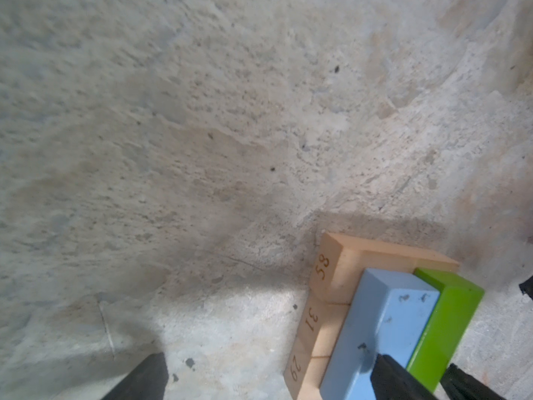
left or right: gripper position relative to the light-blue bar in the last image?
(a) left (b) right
a
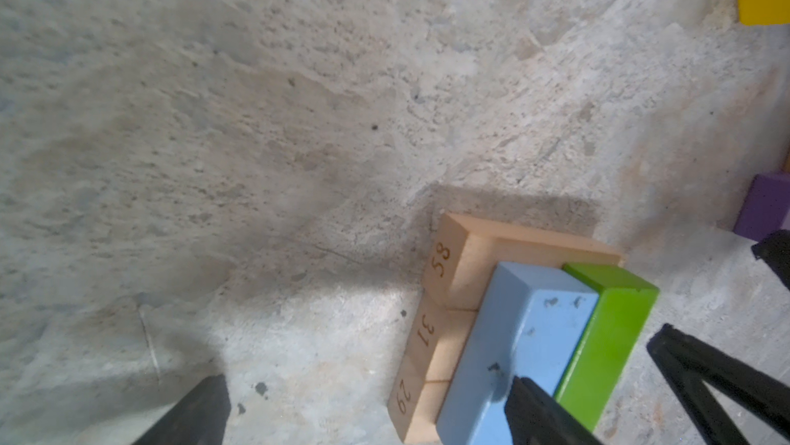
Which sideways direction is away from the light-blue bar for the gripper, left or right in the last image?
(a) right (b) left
b
